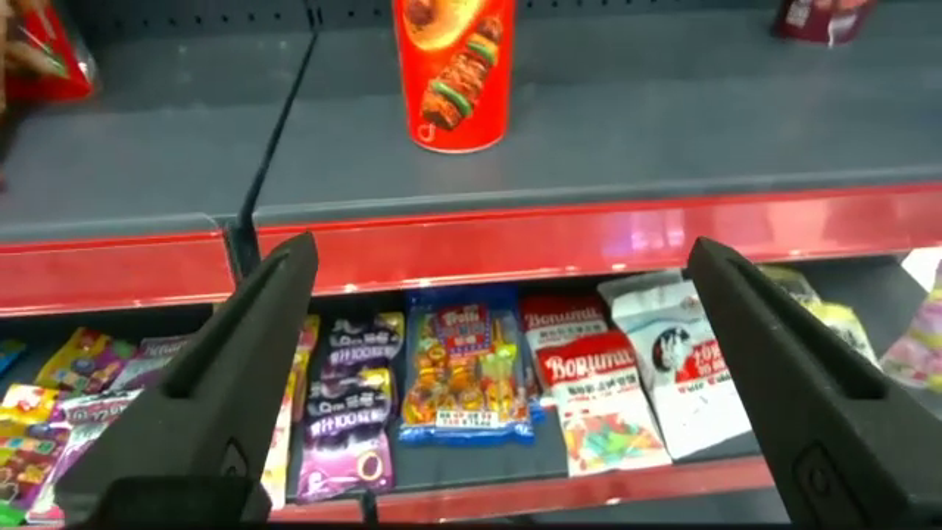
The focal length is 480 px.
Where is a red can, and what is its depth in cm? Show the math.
Location: (452, 74)
Endpoints: (402, 76), (510, 76)
Apparent size = 510 - 402 = 108 px
Real size ≈ 6.2 cm
Depth = focal length × real size / apparent size = 480 × 6.2 / 108 = 27.6 cm
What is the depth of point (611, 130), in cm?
31.5
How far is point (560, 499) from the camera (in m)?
0.580
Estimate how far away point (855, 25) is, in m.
0.394
